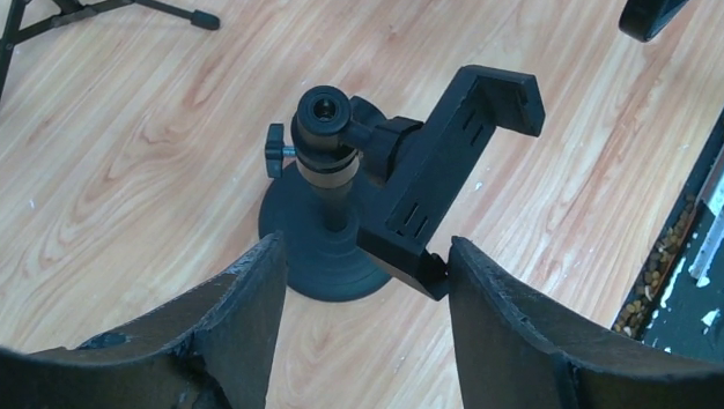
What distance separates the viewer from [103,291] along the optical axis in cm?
36.3

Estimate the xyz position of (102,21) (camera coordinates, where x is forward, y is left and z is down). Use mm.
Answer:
(402, 211, -149)

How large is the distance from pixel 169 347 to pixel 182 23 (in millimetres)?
392

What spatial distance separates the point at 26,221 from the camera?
1.216 feet

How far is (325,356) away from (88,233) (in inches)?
7.70

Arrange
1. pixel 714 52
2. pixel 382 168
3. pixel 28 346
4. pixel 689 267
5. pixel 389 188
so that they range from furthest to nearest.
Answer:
pixel 714 52
pixel 689 267
pixel 28 346
pixel 382 168
pixel 389 188

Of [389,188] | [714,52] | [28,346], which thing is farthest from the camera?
[714,52]

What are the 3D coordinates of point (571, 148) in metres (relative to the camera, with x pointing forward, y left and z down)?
(0.392, -0.167, -0.045)

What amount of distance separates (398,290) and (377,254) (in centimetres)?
22.7

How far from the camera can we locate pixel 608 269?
1.229ft

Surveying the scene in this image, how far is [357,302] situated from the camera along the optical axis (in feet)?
1.199

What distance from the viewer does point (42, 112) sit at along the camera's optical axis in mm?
386

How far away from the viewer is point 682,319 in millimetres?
369

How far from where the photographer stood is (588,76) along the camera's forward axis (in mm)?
403

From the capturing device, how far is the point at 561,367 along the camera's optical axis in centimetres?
6.2

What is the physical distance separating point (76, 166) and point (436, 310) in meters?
0.290

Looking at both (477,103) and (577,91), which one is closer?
(477,103)

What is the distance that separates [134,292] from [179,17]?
220 millimetres

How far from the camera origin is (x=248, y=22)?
405 millimetres

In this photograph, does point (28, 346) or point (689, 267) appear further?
point (689, 267)

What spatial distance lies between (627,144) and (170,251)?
14.28 inches

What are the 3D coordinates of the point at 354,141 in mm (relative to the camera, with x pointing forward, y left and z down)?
(181, 3, -23)

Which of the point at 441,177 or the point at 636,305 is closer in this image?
the point at 441,177
